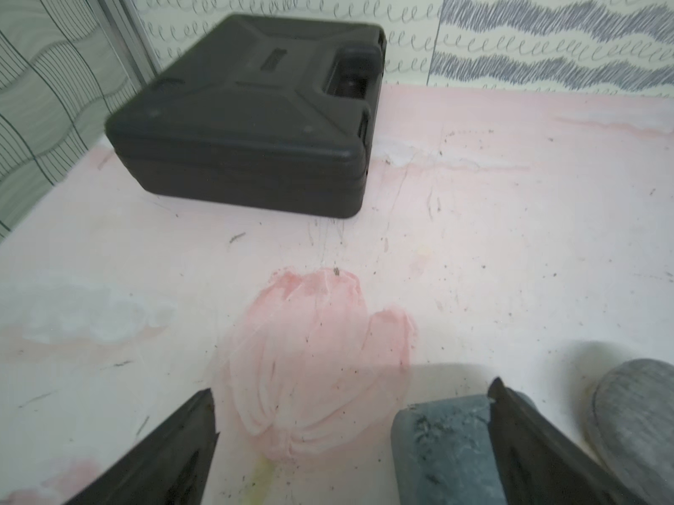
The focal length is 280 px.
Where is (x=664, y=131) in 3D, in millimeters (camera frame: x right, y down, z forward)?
(377, -130, 299)

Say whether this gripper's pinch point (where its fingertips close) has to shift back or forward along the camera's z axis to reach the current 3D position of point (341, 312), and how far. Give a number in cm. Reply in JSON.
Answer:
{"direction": "forward", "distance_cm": 9.6}

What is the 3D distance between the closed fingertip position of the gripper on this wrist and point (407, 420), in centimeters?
4.3

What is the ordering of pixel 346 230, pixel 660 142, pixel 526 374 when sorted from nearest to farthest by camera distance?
pixel 526 374
pixel 346 230
pixel 660 142

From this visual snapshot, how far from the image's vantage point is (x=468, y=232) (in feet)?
0.742

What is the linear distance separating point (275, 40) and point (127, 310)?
0.883 ft

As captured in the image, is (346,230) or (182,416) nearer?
(182,416)

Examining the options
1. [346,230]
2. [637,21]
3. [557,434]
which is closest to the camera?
[557,434]

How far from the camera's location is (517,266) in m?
0.205

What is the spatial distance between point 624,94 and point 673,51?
0.056m

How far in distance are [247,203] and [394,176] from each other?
13.6cm

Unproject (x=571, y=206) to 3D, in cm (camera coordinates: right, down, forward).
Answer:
(20.9, -3.8, 23.8)

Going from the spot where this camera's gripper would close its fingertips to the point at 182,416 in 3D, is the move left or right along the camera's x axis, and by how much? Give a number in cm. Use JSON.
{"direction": "left", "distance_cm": 4.7}

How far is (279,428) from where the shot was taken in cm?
15.5

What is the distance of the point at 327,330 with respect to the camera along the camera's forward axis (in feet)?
0.606

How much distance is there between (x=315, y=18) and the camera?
0.349m

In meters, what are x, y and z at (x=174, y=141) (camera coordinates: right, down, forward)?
(-0.113, -0.074, 0.206)

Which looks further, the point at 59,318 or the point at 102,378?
the point at 59,318

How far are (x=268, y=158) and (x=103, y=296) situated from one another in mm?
145

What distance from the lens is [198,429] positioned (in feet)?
0.280

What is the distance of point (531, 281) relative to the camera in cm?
19.7

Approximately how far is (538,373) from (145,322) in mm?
248

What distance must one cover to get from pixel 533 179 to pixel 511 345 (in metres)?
0.169

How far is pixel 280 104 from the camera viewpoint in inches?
8.57

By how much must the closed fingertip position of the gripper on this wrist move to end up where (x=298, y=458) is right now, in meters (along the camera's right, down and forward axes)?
(-0.025, 0.049, 0.051)

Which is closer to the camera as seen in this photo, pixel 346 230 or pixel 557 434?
pixel 557 434

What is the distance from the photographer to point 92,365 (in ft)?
0.593
